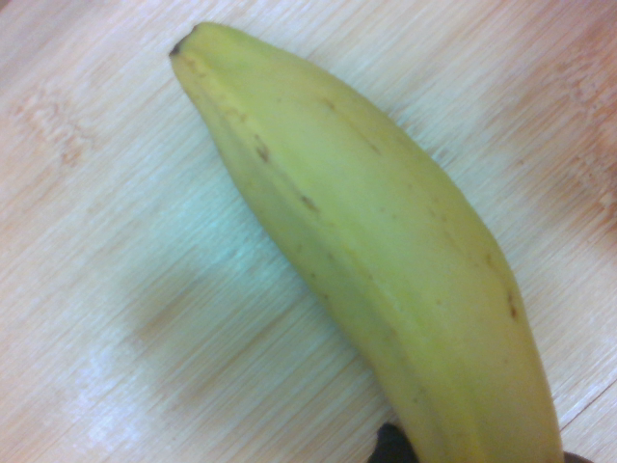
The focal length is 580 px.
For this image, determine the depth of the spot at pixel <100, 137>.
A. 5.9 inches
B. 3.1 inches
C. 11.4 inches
A. 5.9 inches
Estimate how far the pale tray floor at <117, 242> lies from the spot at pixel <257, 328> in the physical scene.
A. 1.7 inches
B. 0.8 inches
A. 1.7 inches
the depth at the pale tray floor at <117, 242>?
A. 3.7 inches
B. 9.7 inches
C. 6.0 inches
C. 6.0 inches
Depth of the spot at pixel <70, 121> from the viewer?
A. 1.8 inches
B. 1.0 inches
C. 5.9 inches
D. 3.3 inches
C. 5.9 inches
